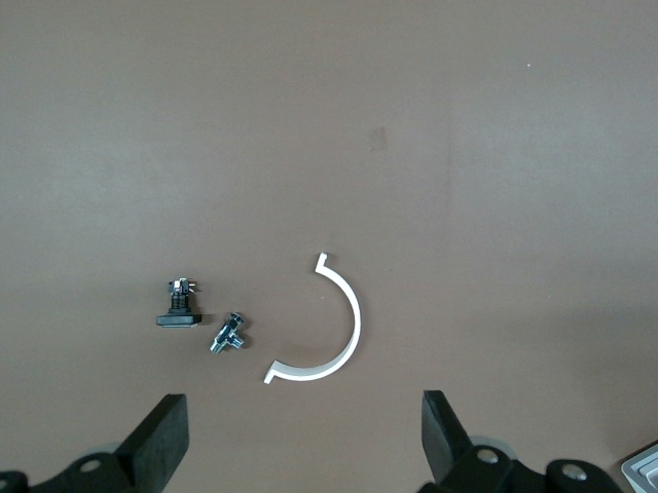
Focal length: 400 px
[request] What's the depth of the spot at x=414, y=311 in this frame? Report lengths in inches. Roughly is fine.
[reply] 21 in
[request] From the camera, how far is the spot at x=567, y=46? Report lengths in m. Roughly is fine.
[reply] 0.50 m
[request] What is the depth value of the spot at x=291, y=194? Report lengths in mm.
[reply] 528 mm
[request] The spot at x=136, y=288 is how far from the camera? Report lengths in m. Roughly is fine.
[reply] 0.55 m
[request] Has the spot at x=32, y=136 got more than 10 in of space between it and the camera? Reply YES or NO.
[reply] YES
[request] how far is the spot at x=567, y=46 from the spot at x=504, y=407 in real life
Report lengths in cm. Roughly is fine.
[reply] 48 cm
